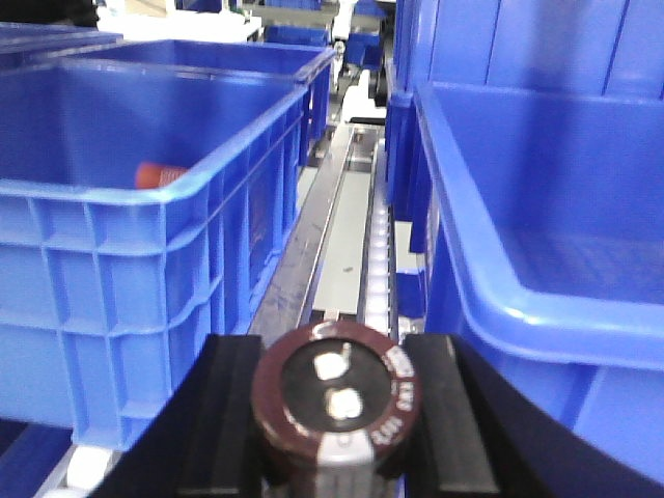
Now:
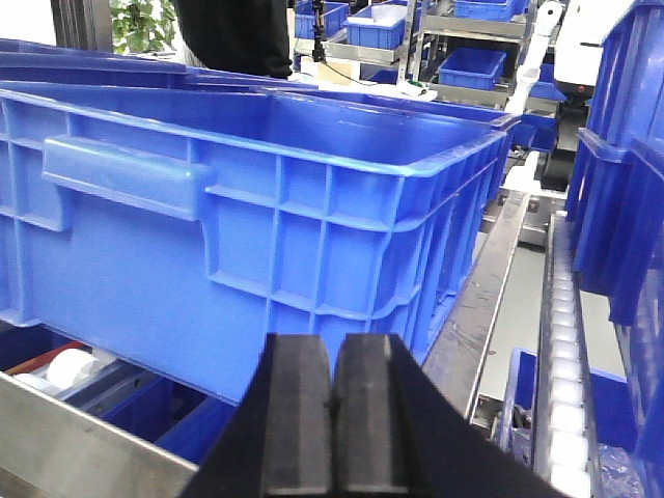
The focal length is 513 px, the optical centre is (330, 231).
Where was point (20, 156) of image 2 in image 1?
out of view
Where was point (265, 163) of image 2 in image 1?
[19, 204]
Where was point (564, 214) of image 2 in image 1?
[384, 143]
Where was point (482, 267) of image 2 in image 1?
[305, 218]
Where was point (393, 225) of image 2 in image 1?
[166, 246]
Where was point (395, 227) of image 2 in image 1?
[170, 246]
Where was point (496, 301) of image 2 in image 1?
[315, 253]
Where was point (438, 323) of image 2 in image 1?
[262, 288]
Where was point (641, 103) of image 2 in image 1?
[420, 48]
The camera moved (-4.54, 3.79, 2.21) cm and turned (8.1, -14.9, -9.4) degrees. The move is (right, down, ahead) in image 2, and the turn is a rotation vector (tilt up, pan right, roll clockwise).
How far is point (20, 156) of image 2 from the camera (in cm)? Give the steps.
Match in image 1: out of view, so can't triangulate
Depth by eye ≈ 31.5 cm
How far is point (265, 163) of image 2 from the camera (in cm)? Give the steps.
Match in image 1: (19, 204)
Lens distortion: small
Without the rotation = (19, 204) rotated by (-8.1, 14.9, 9.4) degrees = (182, 241)
Shift in x = 182 - 265 = -83 px
Pixels from centre = 182 - 330 = -148 px
Depth = (focal length · move right - pixels from centre · move ahead) / shift = (513 · (-4.54) - (-148) · 2.21) / (-83) = (-2329.02 - (-327.08)) / (-83) = -2001.94 / (-83) = 24.1 cm
